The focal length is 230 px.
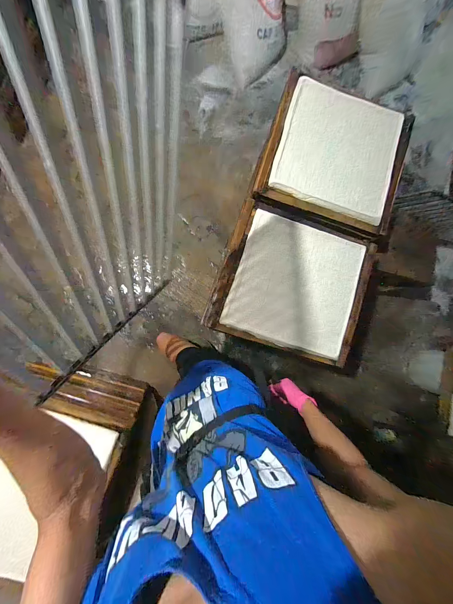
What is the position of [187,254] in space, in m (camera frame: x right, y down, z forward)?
(-0.238, -0.289, 1.420)

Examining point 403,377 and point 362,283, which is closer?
point 362,283

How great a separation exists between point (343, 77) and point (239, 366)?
2.226 metres

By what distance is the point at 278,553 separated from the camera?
18.2 centimetres

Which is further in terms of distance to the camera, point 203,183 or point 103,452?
point 203,183

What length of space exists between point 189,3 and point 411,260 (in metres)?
2.035

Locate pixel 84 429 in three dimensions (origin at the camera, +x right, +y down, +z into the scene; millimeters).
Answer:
(-470, 423, 767)

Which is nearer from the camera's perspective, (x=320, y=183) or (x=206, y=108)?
(x=320, y=183)

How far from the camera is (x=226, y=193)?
4.659 feet

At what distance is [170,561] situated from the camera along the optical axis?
19.5 centimetres

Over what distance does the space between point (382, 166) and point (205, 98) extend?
4.026ft

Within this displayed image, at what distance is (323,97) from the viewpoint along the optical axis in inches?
36.28

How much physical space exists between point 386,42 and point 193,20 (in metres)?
1.284

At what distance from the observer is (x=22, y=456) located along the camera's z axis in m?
0.253

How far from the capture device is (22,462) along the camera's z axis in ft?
0.834

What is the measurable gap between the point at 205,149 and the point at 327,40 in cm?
110.1

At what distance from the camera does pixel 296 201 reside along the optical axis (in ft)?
2.983

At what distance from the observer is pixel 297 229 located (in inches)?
35.59

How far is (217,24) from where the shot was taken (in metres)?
1.461

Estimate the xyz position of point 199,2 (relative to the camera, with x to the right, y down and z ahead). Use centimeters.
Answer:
(-17.0, -185.8, 143.4)

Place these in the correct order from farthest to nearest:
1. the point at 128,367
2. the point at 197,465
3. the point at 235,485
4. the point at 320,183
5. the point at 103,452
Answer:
the point at 128,367 → the point at 320,183 → the point at 103,452 → the point at 197,465 → the point at 235,485

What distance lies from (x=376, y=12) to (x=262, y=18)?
0.802 m

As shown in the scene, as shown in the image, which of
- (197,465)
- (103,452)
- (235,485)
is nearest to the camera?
(235,485)
